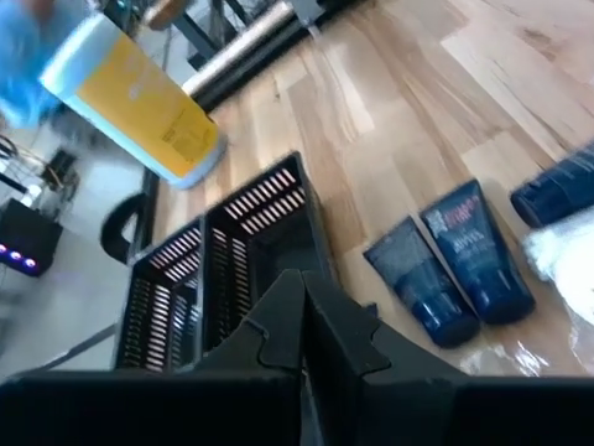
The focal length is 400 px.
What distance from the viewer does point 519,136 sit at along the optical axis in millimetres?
298

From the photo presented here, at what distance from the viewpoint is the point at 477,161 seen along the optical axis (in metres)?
0.307

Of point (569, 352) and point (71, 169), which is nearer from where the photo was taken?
point (569, 352)

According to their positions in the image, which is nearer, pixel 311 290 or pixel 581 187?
pixel 311 290

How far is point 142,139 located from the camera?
478 mm

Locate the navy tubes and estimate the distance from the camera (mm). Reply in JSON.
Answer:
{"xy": [477, 255], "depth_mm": 243}

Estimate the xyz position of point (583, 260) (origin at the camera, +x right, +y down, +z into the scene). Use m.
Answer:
(0.147, 0.020, 0.217)

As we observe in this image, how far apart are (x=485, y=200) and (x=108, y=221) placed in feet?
1.566

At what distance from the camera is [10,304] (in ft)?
10.795

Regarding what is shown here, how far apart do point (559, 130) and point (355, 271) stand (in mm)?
169

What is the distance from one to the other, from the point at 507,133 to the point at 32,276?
3.922 m

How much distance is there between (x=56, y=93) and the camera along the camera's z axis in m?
0.428

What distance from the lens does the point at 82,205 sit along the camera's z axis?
352.0cm

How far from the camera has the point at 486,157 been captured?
304 millimetres

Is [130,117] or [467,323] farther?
[130,117]

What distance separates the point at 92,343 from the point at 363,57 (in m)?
2.345

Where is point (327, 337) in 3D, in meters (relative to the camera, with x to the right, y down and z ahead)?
(0.005, 0.021, 0.075)

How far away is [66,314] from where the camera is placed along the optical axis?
2.614 metres
